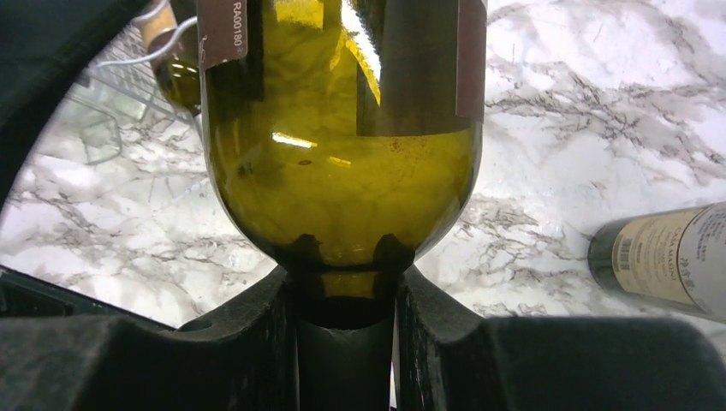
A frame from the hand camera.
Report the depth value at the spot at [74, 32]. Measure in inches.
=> Depth: 4.5 in.
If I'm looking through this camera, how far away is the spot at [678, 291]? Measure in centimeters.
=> Roughly 22.2 cm.
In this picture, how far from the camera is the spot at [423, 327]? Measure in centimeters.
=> 7.0 cm from the camera.
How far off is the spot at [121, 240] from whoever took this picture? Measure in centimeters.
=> Estimated at 42.5 cm.
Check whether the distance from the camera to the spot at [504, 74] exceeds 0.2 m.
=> Yes.
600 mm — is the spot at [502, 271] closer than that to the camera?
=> Yes.
